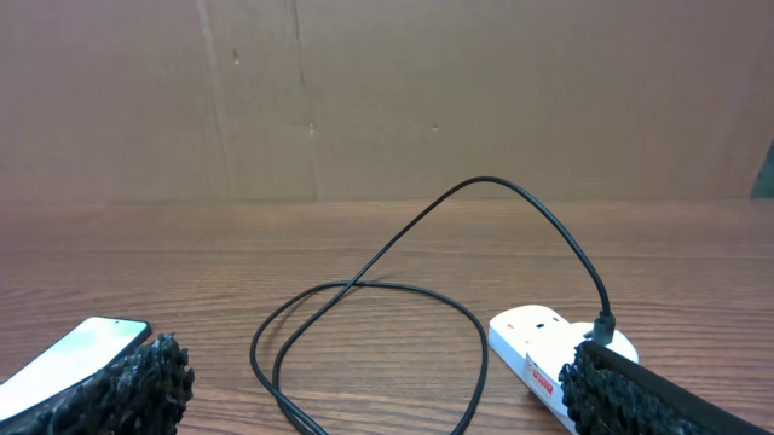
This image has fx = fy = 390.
Is the phone @ (100, 340) to the gripper's left or to its right?
Left
Left of the end effector or right of it, where's the white adapter @ (527, 330)?
Right
How far forward until the jaws are level with the white adapter @ (527, 330)?
About 18.2 cm
Robot, how far forward along the approach axis is the phone @ (100, 340) from your fingertips?
About 20.5 cm
